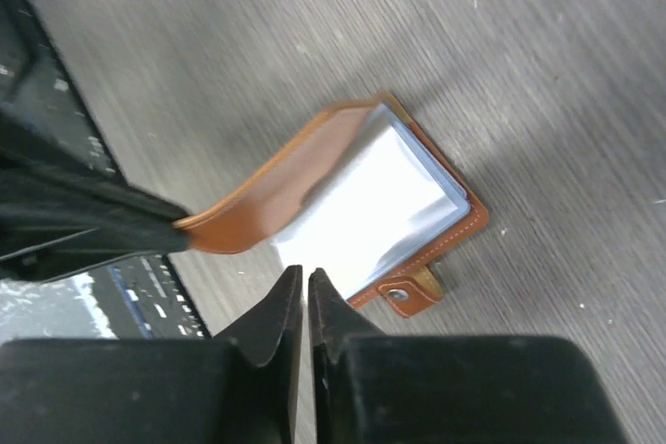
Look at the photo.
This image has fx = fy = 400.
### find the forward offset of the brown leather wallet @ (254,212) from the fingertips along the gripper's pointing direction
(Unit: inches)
Approx. 1.1in.

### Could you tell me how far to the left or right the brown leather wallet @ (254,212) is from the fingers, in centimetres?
2.0cm to the left, approximately.

